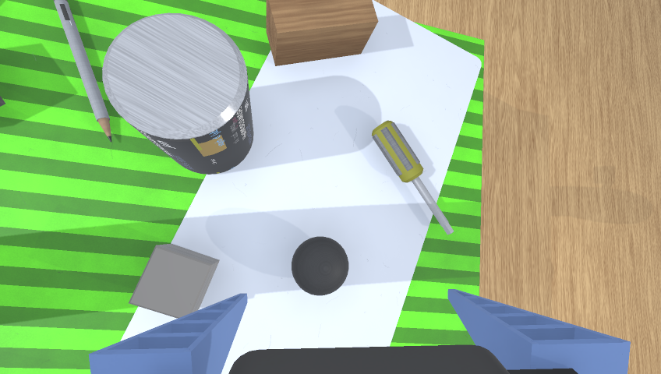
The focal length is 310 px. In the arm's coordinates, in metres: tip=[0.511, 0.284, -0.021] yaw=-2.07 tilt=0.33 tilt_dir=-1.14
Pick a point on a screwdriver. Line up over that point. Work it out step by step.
Screwdriver: pixel (406, 164)
Going straight down, the gripper lands at: (321, 276)
Offset right in the picture ~ 0.083 m
Offset up in the picture ~ 0.093 m
Picture right, in the arm's axes = (cos(yaw), sin(yaw)) = (cos(-2.07), sin(-2.07)) = (-0.479, -0.878)
Picture up, in the arm's axes = (-sin(yaw), cos(yaw)) = (0.878, -0.479)
Move = offset right * picture right + offset up * picture up = 0.083 * (-0.479, -0.878) + 0.093 * (0.878, -0.479) = (0.042, -0.117) m
Target = tip + move = (0.511, 0.284) + (0.042, -0.117) = (0.553, 0.167) m
Length of the move = sqrt(0.042**2 + (-0.117)**2) = 0.124 m
Lined up already (within 0.02 m)? 0.124 >= 0.02, so no
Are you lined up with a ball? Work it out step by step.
Ball: pixel (319, 266)
Going straight down, the gripper lands at: (321, 276)
Offset right in the picture ~ -0.002 m
Offset up in the picture ~ 0.008 m
Picture right, in the arm's axes = (cos(yaw), sin(yaw)) = (cos(-2.07), sin(-2.07)) = (-0.479, -0.878)
Picture up, in the arm's axes = (-sin(yaw), cos(yaw)) = (0.878, -0.479)
Move = offset right * picture right + offset up * picture up = -0.002 * (-0.479, -0.878) + 0.008 * (0.878, -0.479) = (0.008, -0.002) m
Target = tip + move = (0.511, 0.284) + (0.008, -0.002) = (0.519, 0.282) m
Length of the move = sqrt(0.008**2 + (-0.002)**2) = 0.008 m
Lined up (within 0.02 m)? 0.008 < 0.02, so yes
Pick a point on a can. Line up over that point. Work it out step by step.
Can: pixel (182, 89)
Going straight down, the gripper lands at: (321, 276)
Offset right in the picture ~ -0.087 m
Offset up in the picture ~ 0.109 m
Picture right, in the arm's axes = (cos(yaw), sin(yaw)) = (cos(-2.07), sin(-2.07)) = (-0.479, -0.878)
Picture up, in the arm's axes = (-sin(yaw), cos(yaw)) = (0.878, -0.479)
Move = offset right * picture right + offset up * picture up = -0.087 * (-0.479, -0.878) + 0.109 * (0.878, -0.479) = (0.137, 0.024) m
Target = tip + move = (0.511, 0.284) + (0.137, 0.024) = (0.648, 0.308) m
Length of the move = sqrt(0.137**2 + 0.024**2) = 0.139 m
Lined up already (within 0.02 m)? 0.139 >= 0.02, so no
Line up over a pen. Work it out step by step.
Pen: pixel (83, 65)
Going straight down, the gripper lands at: (321, 276)
Offset right in the picture ~ -0.190 m
Offset up in the picture ~ 0.170 m
Picture right, in the arm's axes = (cos(yaw), sin(yaw)) = (cos(-2.07), sin(-2.07)) = (-0.479, -0.878)
Picture up, in the arm's axes = (-sin(yaw), cos(yaw)) = (0.878, -0.479)
Move = offset right * picture right + offset up * picture up = -0.190 * (-0.479, -0.878) + 0.170 * (0.878, -0.479) = (0.240, 0.085) m
Target = tip + move = (0.511, 0.284) + (0.240, 0.085) = (0.751, 0.369) m
Length of the move = sqrt(0.240**2 + 0.085**2) = 0.255 m
Lined up already (within 0.02 m)? 0.255 >= 0.02, so no
